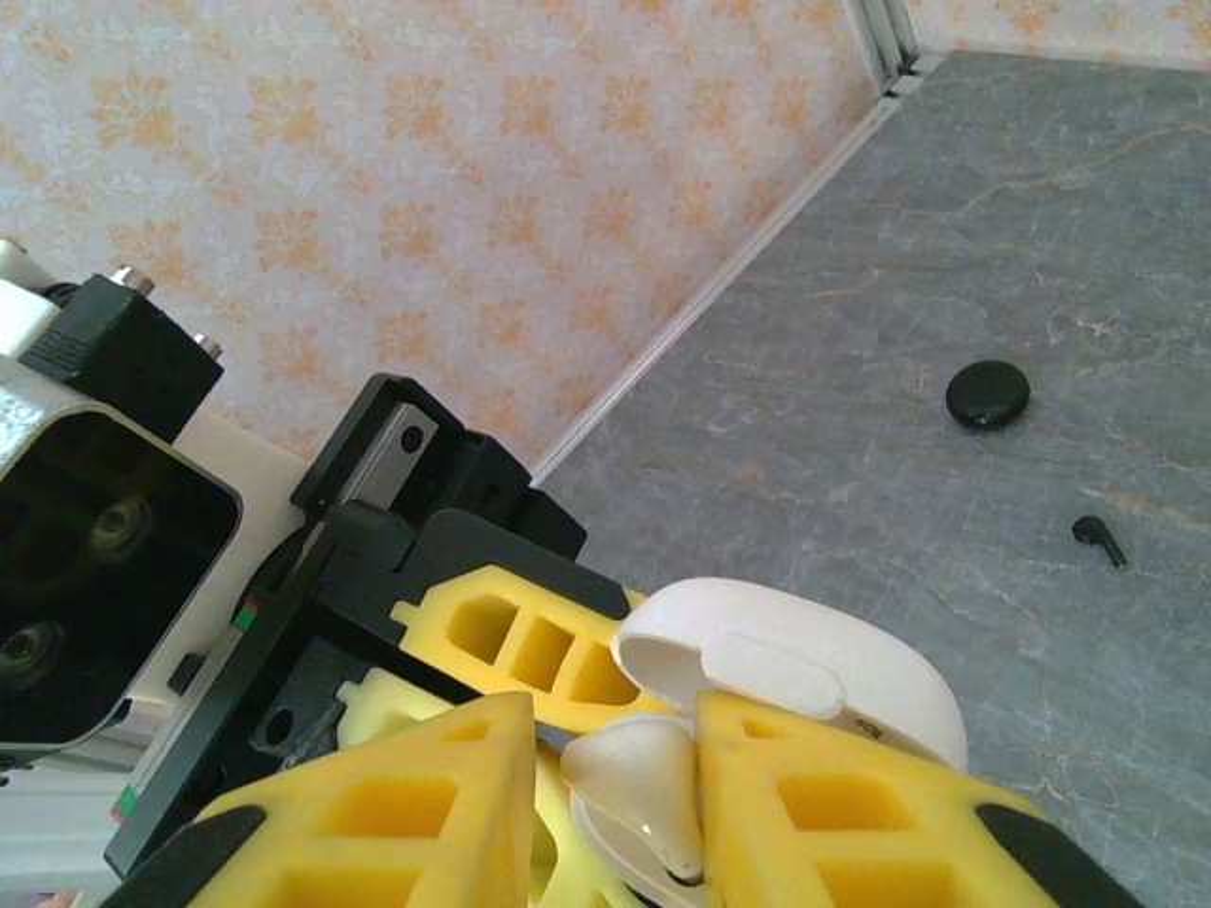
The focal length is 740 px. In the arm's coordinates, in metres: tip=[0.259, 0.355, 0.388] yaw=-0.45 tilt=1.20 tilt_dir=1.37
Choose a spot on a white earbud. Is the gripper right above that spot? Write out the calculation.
White earbud: at (642, 812)
Going straight down, the gripper lands at: (616, 725)
Error right in the picture: about 0.003 m
Error up in the picture: about -0.011 m
Picture right, in the arm's axes = (cos(yaw), sin(yaw)) = (cos(-0.45), sin(-0.45)) = (0.900, -0.435)
Picture up, in the arm's axes = (-sin(yaw), cos(yaw)) = (0.435, 0.900)
Move = error right * picture right + error up * picture up = 0.003 * (0.900, -0.435) + (-0.011) * (0.435, 0.900) = (-0.002, -0.011) m
Target = tip + move = (0.259, 0.355) + (-0.002, -0.011) = (0.257, 0.344) m
Distance to move = sqrt((-0.002)^2 + (-0.011)^2) = 0.011 m
Lined up (within 0.02 m)? 0.011 < 0.02, so yes
